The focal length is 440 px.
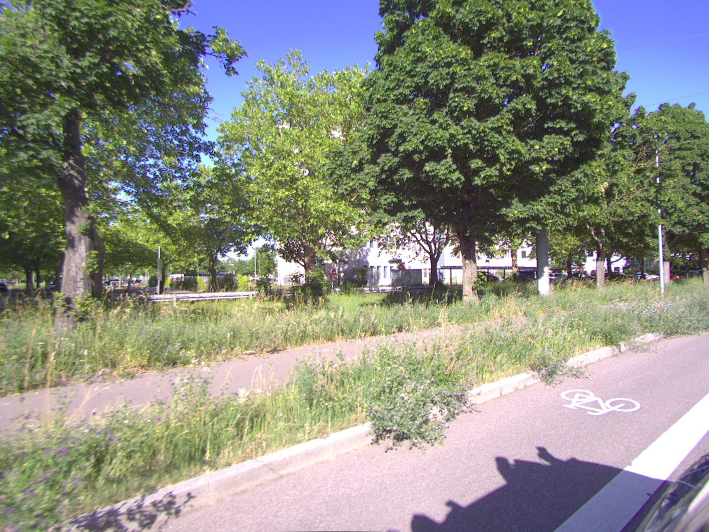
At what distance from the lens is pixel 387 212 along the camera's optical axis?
13.9 m

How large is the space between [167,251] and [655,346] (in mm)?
44736

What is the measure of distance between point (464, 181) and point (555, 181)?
255 centimetres

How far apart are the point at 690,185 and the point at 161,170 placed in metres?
32.6

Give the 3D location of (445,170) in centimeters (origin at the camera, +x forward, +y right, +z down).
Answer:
(1140, 233, -238)

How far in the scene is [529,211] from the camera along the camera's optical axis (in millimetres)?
12040

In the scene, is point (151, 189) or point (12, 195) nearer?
point (12, 195)

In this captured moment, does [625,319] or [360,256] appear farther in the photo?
[360,256]

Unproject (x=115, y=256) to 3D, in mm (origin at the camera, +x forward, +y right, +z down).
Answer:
(43556, -24186, -938)

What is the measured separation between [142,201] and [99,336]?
1393cm

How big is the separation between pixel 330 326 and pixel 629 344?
5538 mm

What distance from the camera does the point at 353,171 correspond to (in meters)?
13.9

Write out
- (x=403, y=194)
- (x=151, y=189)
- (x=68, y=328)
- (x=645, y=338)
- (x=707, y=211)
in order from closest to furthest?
(x=68, y=328) < (x=645, y=338) < (x=403, y=194) < (x=151, y=189) < (x=707, y=211)

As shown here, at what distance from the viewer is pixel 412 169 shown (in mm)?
12050

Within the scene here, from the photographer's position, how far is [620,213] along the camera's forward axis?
19.3 metres

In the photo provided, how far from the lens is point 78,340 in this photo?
6.27 m

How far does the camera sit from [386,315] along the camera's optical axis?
10.6 m

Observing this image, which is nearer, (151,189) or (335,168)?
(335,168)

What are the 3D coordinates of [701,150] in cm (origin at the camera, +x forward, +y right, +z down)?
(2774, 2118, -679)

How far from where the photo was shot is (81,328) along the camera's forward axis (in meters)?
6.56

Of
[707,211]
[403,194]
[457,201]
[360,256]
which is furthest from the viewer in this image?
[360,256]

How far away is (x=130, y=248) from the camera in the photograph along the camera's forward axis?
1907 inches

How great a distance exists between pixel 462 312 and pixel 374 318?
13.7ft
